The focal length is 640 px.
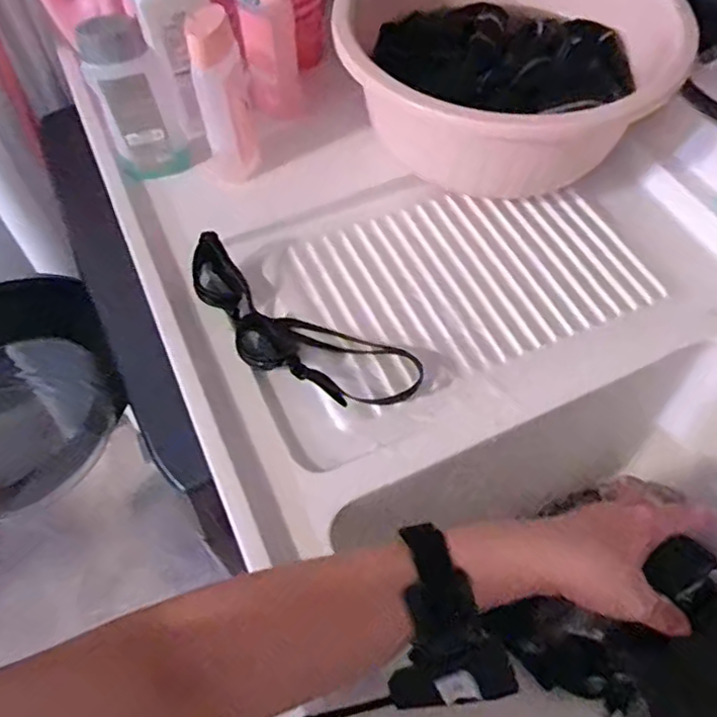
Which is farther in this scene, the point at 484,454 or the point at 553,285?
the point at 553,285

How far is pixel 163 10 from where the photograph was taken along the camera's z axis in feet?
1.97

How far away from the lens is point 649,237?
0.68m

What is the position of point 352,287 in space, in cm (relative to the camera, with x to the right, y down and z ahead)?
(-0.6, -6.8, 60.6)

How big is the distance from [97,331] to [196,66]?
2.034ft

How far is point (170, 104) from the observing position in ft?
2.09

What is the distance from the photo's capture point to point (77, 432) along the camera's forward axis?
1.21 meters

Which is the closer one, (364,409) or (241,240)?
(364,409)

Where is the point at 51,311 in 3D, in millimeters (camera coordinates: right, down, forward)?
(-471, -71, 967)

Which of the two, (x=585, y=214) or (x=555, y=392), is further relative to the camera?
(x=585, y=214)

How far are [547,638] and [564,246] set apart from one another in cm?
38.4

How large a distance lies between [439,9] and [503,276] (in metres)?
0.32

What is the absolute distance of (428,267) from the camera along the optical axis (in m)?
0.62

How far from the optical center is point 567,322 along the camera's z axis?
1.956 feet

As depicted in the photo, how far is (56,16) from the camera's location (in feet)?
2.47

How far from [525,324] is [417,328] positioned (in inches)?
3.97

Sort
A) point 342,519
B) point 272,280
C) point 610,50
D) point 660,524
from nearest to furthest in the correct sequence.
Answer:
1. point 660,524
2. point 342,519
3. point 272,280
4. point 610,50

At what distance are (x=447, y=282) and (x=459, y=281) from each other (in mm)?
12

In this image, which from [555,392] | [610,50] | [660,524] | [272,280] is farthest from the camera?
[610,50]

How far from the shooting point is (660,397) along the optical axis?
610 mm

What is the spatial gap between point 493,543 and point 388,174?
460mm

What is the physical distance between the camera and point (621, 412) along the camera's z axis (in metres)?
0.60

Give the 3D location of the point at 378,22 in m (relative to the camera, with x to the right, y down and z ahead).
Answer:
(0.022, -0.371, 0.699)
